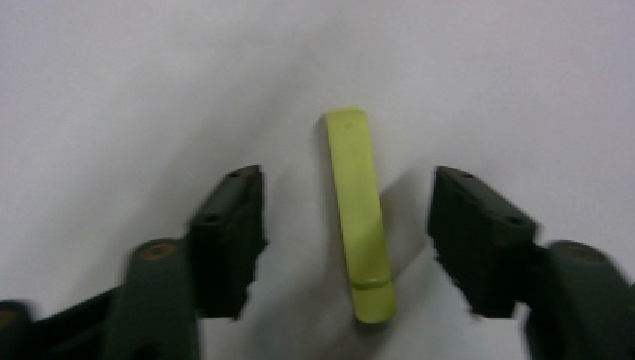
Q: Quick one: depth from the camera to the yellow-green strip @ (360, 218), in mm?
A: Depth: 103 mm.
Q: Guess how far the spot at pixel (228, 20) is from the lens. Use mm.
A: Depth: 117 mm.
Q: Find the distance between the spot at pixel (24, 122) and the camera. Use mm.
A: 116 mm, roughly.
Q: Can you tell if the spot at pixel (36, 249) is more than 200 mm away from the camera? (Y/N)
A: N
